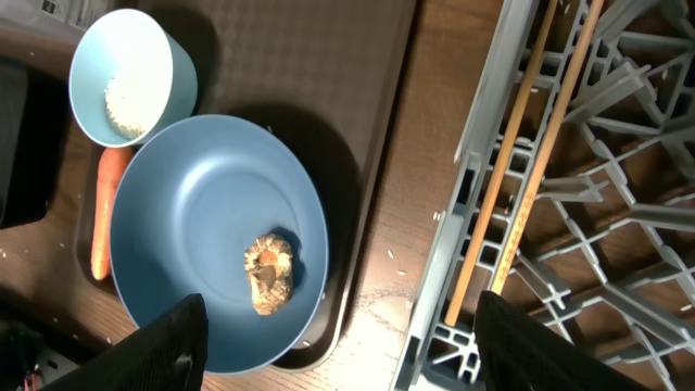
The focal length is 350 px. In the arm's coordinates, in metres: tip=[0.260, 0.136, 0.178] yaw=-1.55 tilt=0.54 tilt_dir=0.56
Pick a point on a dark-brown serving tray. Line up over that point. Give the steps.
Dark-brown serving tray: at (298, 59)
Spot straight below the gripper: (416, 246)
Error right in the picture: about -0.099 m
Error up in the picture: about 0.157 m
Picture right, in the arm's axes = (cos(yaw), sin(yaw)) = (cos(-1.55), sin(-1.55)) = (0.021, -1.000)
Picture up, in the arm's axes = (-sin(yaw), cos(yaw)) = (1.000, 0.021)
Move = error right * picture right + error up * picture up = -0.099 * (0.021, -1.000) + 0.157 * (1.000, 0.021) = (0.155, 0.102) m
Goal = tip + move = (0.260, 0.136) + (0.155, 0.102) = (0.415, 0.238) m
Distance to move = sqrt(0.155^2 + 0.102^2) = 0.186 m
Lined up already (within 0.02 m)? 0.186 >= 0.02, so no
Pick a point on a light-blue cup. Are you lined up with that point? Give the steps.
Light-blue cup: at (126, 42)
Spot straight below the gripper: (416, 246)
Error right in the picture: about -0.263 m
Error up in the picture: about 0.183 m
Picture right, in the arm's axes = (cos(yaw), sin(yaw)) = (cos(-1.55), sin(-1.55)) = (0.021, -1.000)
Picture up, in the arm's axes = (-sin(yaw), cos(yaw)) = (1.000, 0.021)
Move = error right * picture right + error up * picture up = -0.263 * (0.021, -1.000) + 0.183 * (1.000, 0.021) = (0.177, 0.267) m
Goal = tip + move = (0.260, 0.136) + (0.177, 0.267) = (0.437, 0.403) m
Distance to move = sqrt(0.177^2 + 0.267^2) = 0.320 m
Lined up (within 0.02 m)? 0.320 >= 0.02, so no
